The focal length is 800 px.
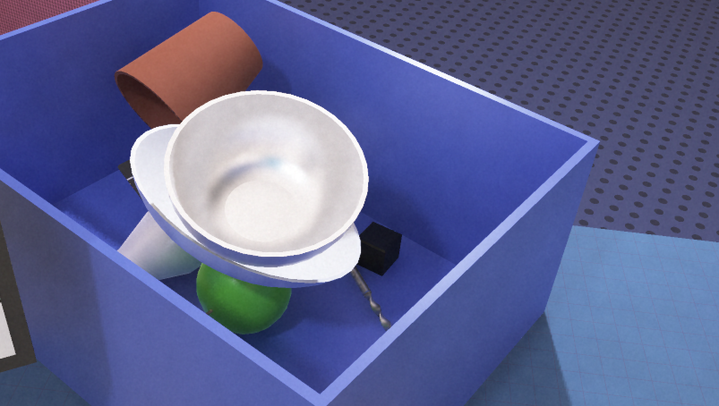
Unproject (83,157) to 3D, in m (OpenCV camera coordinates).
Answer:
(-0.246, -0.040, 0.713)

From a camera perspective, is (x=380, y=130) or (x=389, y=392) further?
(x=380, y=130)

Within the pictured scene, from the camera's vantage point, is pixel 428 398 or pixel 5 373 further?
pixel 5 373

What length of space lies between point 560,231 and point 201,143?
26.1cm

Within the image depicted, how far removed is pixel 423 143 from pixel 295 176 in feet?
0.461

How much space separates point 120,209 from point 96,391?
0.218 meters

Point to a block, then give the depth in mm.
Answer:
(379,248), 655 mm

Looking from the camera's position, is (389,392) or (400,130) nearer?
(389,392)

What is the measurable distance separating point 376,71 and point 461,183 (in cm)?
11.4

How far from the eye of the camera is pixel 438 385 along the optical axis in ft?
1.635

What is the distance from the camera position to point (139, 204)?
71.8 cm

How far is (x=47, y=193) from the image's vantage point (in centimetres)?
69.8

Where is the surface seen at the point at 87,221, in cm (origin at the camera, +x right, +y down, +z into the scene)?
(-23.7, 1.6, 69.4)

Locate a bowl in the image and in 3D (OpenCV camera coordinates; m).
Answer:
(265, 178), at (-0.064, -0.017, 0.547)

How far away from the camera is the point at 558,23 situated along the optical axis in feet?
8.661

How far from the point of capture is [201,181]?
0.525 metres

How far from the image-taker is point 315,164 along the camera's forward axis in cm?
54.5

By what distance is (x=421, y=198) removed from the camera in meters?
0.679

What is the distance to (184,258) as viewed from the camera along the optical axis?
24.37 inches

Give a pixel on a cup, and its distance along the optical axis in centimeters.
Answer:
(190, 71), 60.8 centimeters
